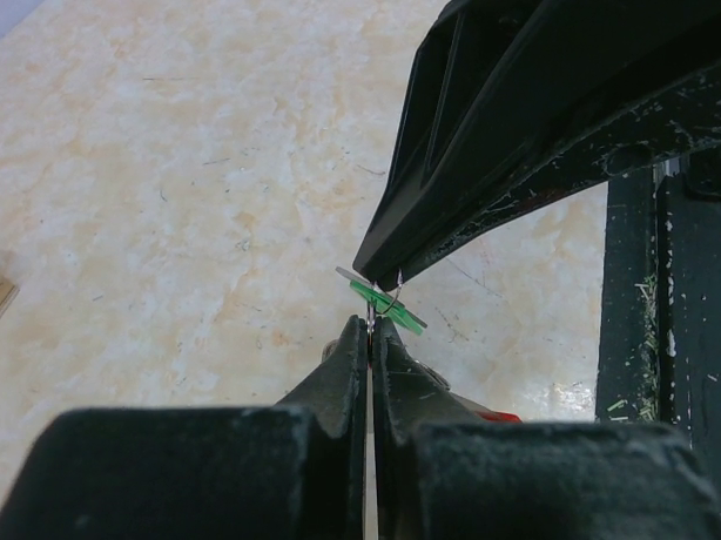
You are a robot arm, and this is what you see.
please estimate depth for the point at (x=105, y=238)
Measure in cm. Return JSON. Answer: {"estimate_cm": 38}
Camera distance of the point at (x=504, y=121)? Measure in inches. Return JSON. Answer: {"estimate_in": 4}
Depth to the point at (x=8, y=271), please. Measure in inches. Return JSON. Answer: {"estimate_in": 15}
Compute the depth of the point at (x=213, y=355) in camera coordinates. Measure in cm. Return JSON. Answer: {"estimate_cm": 32}
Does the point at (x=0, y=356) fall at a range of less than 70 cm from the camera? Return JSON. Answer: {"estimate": true}
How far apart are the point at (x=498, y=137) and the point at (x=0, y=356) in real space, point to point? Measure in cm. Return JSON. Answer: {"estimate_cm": 39}
